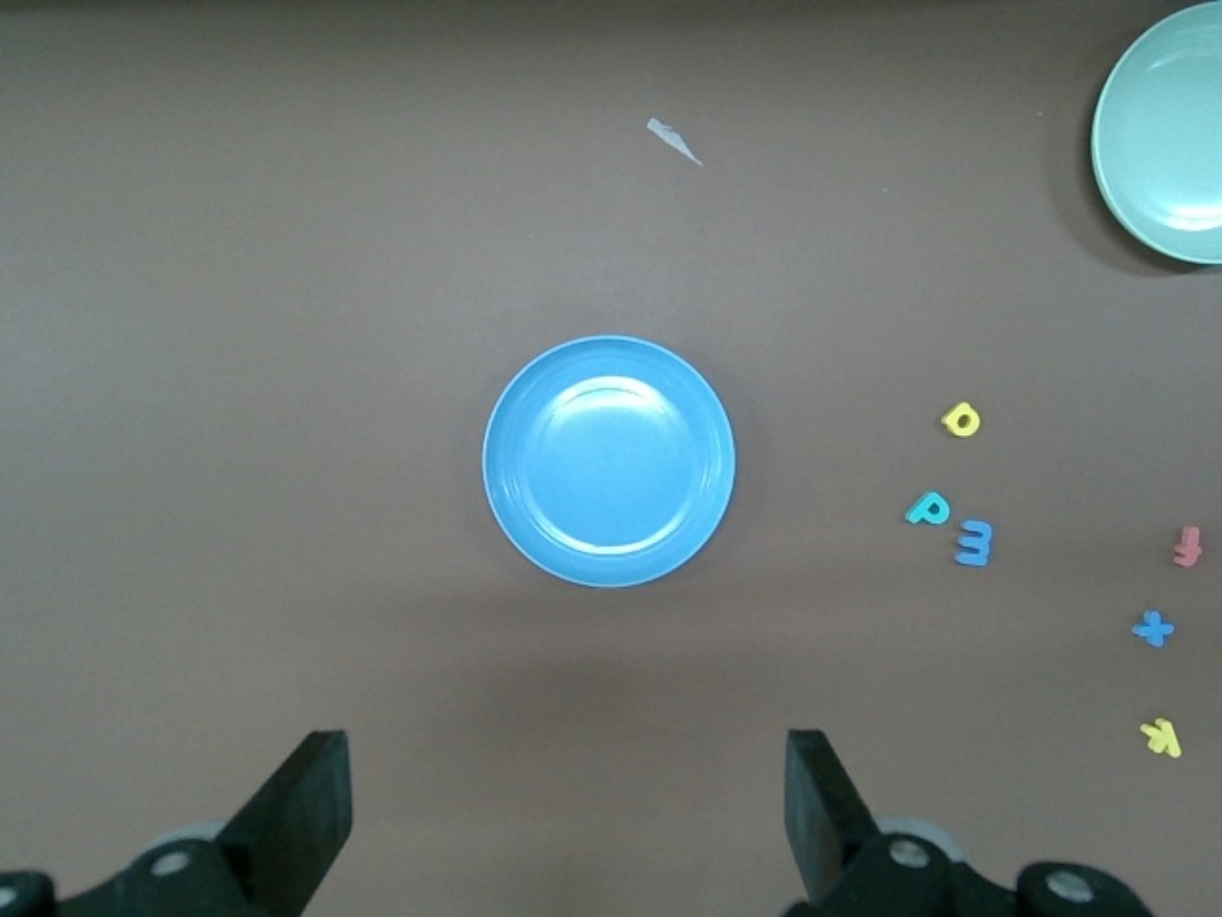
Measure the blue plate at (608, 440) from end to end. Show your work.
True size ≈ 19.6 cm
Edge pixels: (484, 461), (734, 461)
Size in pixels = 734 − 484 = 250 px
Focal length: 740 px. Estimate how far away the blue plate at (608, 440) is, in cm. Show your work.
Depth = focal length × true size ÷ size in pixels = 740 × 19.6 ÷ 250 = 58.0 cm
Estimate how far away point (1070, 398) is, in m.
0.60
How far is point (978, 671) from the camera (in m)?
0.62
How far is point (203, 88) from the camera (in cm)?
58.2
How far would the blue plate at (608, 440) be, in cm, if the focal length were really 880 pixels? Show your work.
Depth = focal length × true size ÷ size in pixels = 880 × 19.6 ÷ 250 = 69.0 cm
